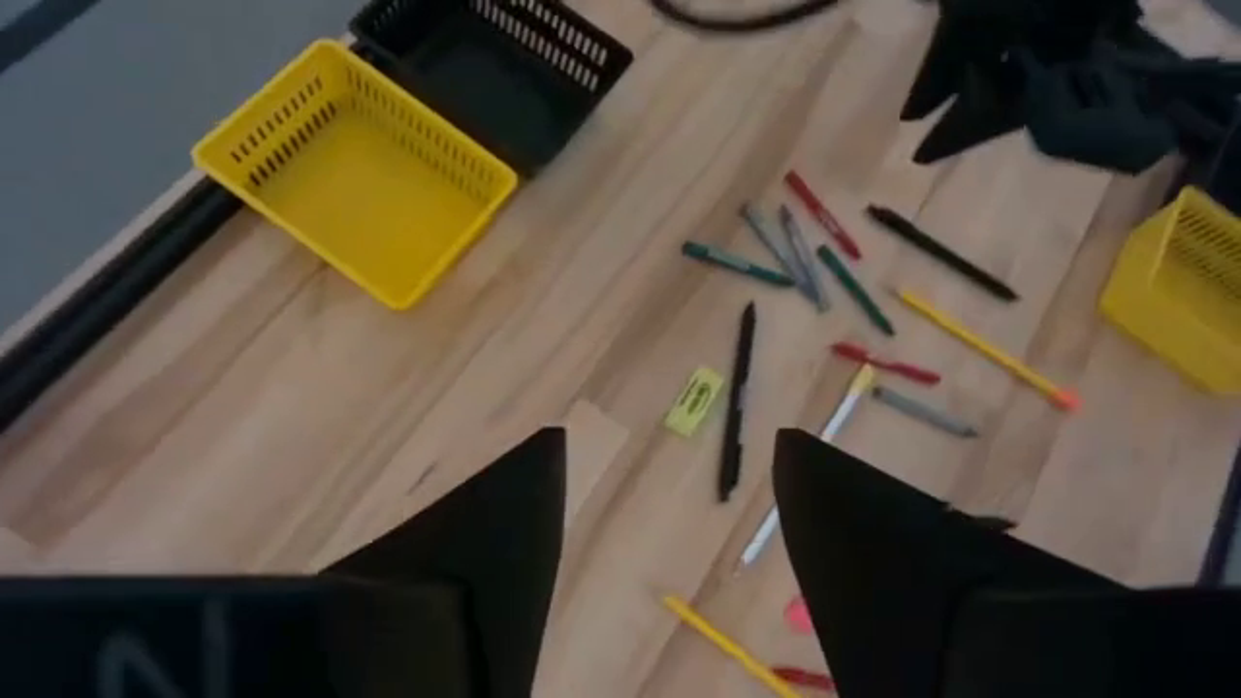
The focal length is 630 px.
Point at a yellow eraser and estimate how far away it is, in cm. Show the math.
Position in the image: (695, 398)
Edge pixels: (675, 430), (713, 372)
Size in pixels = √((713 - 675)² + (430 - 372)²) = 69 px
Actual size ≈ 4.9 cm
Depth = focal length × actual size / size in pixels = 630 × 4.9 / 69 = 44.7 cm
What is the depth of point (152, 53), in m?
1.26
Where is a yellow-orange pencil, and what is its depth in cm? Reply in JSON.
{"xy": [695, 621], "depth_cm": 39.1}
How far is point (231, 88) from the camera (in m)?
1.28
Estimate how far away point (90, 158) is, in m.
1.19
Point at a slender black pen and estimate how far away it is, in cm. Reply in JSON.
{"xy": [730, 462], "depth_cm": 42.3}
